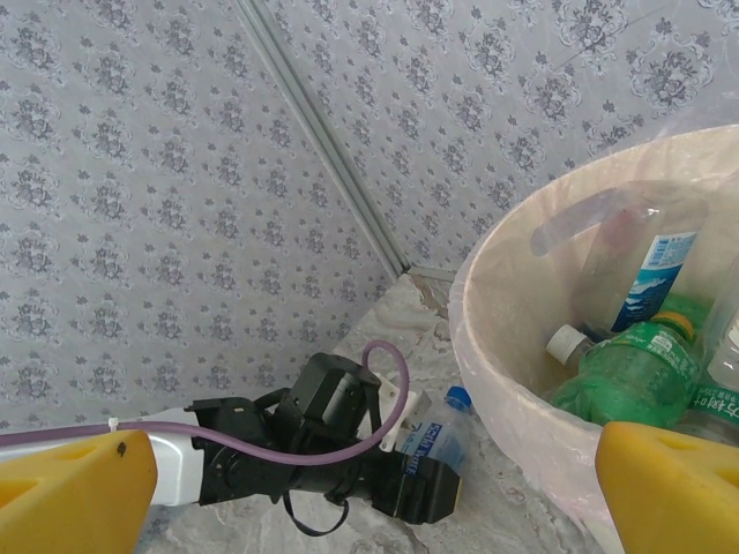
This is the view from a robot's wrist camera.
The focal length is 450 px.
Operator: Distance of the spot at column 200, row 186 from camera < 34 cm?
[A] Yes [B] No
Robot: B
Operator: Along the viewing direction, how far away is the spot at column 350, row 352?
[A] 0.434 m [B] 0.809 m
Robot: B
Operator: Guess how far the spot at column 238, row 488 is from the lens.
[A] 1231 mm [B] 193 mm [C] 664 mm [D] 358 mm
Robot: D
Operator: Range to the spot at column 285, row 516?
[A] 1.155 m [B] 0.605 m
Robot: B
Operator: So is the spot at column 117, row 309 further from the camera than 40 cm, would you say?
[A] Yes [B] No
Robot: A
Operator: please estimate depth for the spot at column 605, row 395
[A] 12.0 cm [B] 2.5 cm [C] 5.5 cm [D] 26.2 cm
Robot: D
